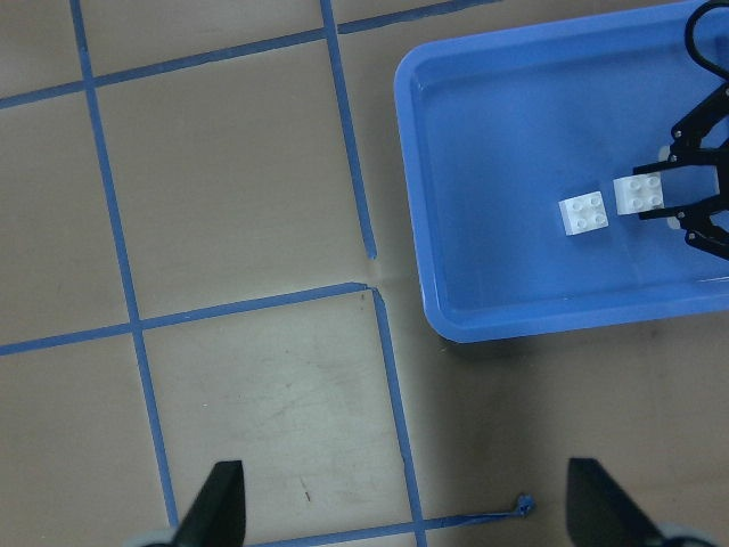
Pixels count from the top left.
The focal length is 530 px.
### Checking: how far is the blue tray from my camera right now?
It's 48.9 centimetres away.

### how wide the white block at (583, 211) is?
Something like 3.6 centimetres.

